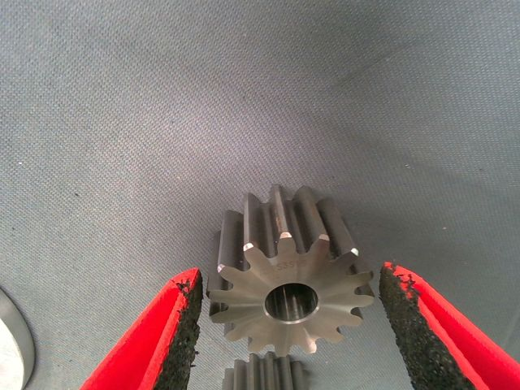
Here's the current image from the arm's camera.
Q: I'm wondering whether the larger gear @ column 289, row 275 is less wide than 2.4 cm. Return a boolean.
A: false
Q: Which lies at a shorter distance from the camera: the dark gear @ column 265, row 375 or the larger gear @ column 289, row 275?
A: the larger gear
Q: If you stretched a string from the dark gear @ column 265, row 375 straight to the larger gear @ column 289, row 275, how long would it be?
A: around 8.1 cm
